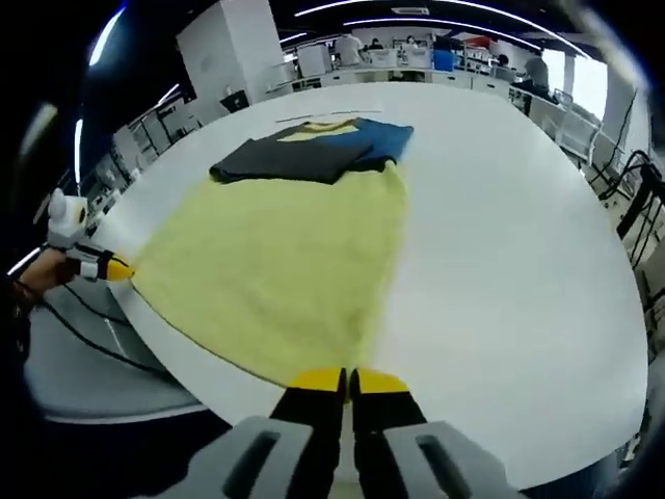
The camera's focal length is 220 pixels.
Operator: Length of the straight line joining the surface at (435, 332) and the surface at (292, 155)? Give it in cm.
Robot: 31.2
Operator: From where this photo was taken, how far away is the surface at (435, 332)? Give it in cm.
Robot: 12.3
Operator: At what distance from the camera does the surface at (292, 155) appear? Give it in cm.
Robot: 30.5
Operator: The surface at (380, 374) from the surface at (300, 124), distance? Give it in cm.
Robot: 51.0
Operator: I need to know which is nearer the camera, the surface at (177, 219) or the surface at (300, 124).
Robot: surface at (177, 219)
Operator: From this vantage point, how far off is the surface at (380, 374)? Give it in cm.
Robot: 9.6
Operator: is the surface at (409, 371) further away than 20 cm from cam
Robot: No.
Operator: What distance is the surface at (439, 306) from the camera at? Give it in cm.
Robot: 13.2
